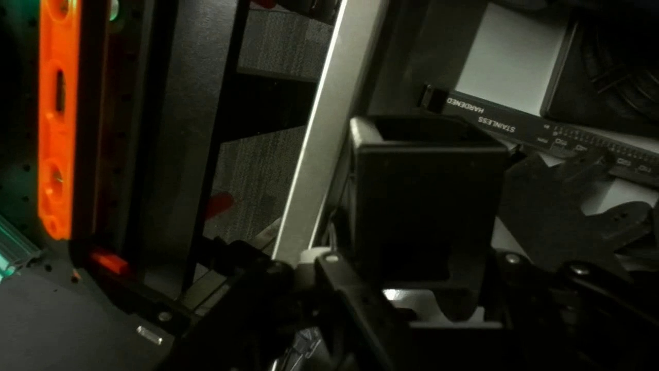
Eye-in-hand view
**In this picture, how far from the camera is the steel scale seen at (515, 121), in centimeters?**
20.0

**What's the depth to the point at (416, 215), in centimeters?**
11.9

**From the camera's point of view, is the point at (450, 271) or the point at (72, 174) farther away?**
point at (72, 174)

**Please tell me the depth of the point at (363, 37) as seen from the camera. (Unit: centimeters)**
14.5

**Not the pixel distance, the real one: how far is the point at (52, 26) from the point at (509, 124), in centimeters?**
26.4

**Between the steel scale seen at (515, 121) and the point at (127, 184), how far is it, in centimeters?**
24.9

